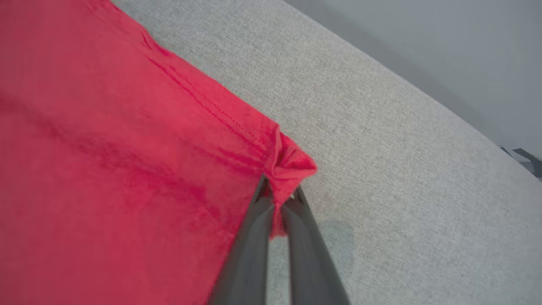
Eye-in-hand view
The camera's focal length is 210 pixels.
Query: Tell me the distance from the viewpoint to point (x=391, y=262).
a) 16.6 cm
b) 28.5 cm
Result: a) 16.6 cm
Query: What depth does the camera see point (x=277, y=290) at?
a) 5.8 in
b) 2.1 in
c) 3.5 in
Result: a) 5.8 in
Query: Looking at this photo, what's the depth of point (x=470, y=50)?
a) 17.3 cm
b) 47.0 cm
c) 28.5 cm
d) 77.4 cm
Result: c) 28.5 cm
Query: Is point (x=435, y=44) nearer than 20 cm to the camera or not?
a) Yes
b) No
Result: b) No
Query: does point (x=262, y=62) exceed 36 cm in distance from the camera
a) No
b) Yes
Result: a) No
